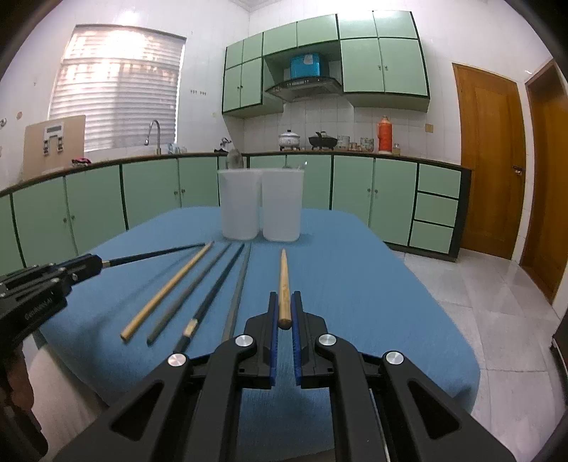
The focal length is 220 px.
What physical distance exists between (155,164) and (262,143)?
168.4 centimetres

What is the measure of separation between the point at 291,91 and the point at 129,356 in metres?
2.53

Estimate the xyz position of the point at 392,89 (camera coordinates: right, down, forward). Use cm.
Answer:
(91.9, -129.9, 134.3)

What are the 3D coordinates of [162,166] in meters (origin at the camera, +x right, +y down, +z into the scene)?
(-0.915, -0.576, 1.391)

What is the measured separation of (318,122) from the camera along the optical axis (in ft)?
7.30

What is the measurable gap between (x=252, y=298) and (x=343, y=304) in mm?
90

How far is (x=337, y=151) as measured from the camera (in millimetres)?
1706

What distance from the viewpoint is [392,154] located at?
1.55 metres

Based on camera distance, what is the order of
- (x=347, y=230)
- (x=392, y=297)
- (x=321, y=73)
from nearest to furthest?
(x=392, y=297) < (x=347, y=230) < (x=321, y=73)

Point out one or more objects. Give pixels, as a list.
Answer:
- floor tiles (497, 302)
- blinded window (117, 89)

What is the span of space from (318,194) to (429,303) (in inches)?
71.48

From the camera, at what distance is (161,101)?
5.359 ft

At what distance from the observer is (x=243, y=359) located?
66mm

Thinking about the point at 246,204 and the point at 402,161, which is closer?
the point at 246,204

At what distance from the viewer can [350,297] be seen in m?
0.21

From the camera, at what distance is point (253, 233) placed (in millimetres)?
390

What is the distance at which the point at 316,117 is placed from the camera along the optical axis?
2.22 m

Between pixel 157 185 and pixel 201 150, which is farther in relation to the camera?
pixel 201 150
